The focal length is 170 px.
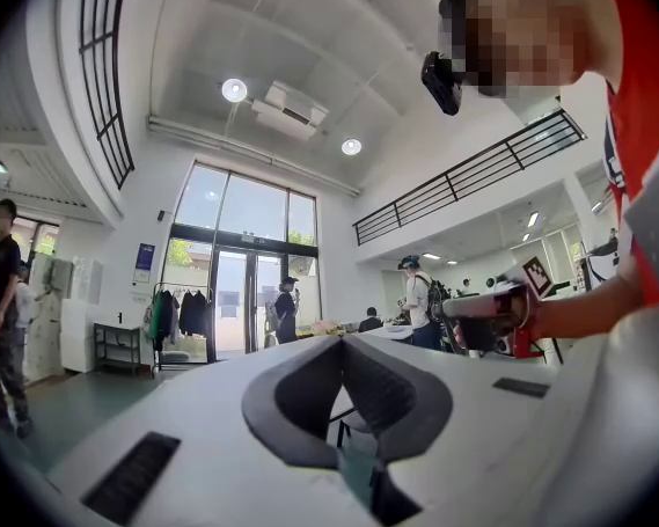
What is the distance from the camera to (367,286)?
16.202 ft

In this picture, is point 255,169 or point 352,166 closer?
point 255,169

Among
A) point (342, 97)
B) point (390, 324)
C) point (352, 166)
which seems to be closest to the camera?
point (390, 324)

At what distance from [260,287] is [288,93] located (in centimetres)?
401.4

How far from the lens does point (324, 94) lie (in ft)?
9.677

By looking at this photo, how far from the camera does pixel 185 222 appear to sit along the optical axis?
2.816 m

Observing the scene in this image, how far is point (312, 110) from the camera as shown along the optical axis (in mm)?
2870

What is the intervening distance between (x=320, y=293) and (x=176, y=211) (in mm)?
3632

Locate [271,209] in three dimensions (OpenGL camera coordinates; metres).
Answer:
(-1.433, 1.329, -4.053)

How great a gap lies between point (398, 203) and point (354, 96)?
9.331ft

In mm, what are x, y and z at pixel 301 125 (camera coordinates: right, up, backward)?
(-630, 3016, -3147)

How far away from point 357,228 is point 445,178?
8.964 ft

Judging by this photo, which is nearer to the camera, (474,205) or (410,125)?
(474,205)

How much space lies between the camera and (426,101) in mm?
3042

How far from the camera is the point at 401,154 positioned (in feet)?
12.730

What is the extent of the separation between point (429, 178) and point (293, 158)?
345.5cm

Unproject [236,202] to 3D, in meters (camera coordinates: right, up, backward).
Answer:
(-2.126, 1.373, -3.569)

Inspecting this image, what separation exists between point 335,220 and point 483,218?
3.555m

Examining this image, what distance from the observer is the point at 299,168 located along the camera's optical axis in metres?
4.019

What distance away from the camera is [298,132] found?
332.7 centimetres

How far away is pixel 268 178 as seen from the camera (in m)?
3.966

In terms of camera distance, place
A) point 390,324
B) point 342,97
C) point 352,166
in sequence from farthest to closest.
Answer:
point 352,166 > point 342,97 > point 390,324

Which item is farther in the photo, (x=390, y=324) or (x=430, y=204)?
(x=430, y=204)
